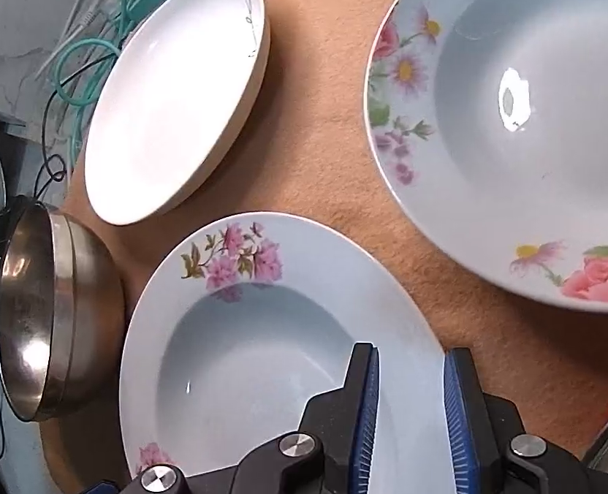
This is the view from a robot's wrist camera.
Find the depth of the surface at (x=346, y=98). (Unit: inches) Round it. -> 8
Range to the surface at (x=119, y=289), in inches? Round it. -> 11
Given 0.9 inches, is the surface at (x=549, y=489) nearer the camera than that? Return a boolean. -> False
